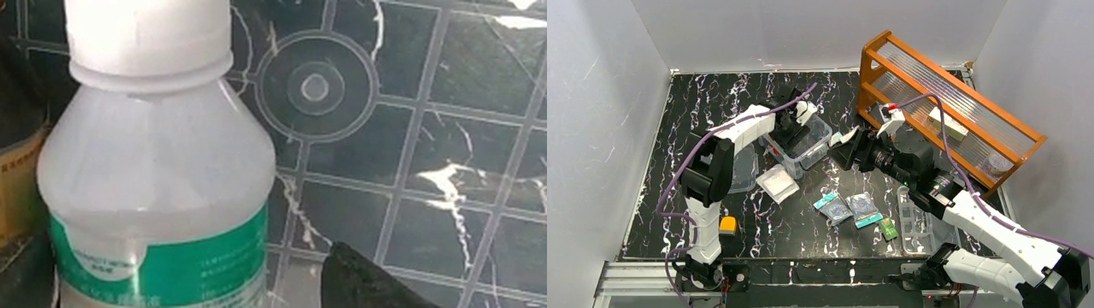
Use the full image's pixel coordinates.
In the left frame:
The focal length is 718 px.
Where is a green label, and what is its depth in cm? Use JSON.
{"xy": [190, 266], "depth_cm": 12.8}
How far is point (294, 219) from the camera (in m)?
0.171
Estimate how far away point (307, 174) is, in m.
0.164
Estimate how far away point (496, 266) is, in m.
0.166
